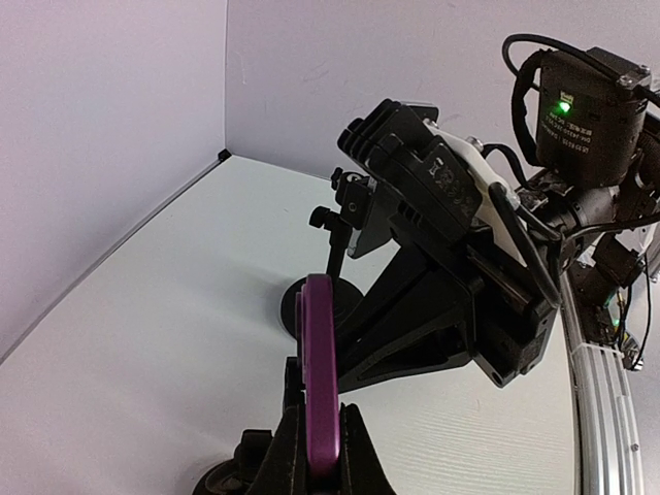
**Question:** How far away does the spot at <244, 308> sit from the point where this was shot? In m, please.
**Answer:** About 0.440 m.

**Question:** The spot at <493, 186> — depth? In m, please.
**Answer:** That's 0.107 m.

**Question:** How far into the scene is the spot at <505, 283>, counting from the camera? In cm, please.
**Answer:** Estimated at 13.7 cm.

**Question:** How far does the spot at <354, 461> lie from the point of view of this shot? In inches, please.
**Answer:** The camera is 2.6 in from the spot at <354, 461>.

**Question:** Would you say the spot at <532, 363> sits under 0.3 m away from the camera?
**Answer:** Yes

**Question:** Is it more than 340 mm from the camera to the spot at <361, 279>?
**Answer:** Yes

